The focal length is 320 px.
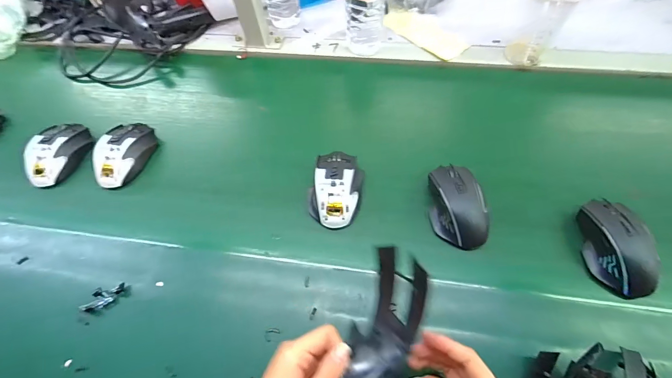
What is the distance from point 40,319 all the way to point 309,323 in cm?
32.8

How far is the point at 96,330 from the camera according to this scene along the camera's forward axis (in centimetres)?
38.4

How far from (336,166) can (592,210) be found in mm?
327

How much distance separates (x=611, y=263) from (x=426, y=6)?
1.800 ft

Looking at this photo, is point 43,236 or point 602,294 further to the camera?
point 43,236

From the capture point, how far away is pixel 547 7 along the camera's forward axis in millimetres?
507

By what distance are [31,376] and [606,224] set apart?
686 mm

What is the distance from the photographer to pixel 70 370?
363 millimetres

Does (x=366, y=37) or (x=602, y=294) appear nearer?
(x=602, y=294)

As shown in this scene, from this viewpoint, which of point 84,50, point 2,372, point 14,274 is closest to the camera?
point 2,372

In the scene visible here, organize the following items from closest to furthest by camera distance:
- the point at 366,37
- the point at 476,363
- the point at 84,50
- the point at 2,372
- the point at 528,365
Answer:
the point at 476,363 → the point at 528,365 → the point at 2,372 → the point at 366,37 → the point at 84,50

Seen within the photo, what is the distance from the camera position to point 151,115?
56.9 centimetres

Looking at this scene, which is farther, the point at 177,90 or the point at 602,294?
the point at 177,90

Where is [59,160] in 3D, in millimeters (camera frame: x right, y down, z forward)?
(-429, -44, 503)

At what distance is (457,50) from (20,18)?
881 mm

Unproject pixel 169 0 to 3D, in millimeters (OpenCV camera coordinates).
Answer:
(-375, -426, 732)

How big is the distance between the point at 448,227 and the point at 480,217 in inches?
1.61

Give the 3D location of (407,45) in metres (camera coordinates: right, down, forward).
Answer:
(0.137, -0.273, 0.619)

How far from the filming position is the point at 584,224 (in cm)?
41.2

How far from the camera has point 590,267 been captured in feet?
1.301

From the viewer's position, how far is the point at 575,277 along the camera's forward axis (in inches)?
16.06

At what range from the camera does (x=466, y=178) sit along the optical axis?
1.407 feet

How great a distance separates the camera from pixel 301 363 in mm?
267
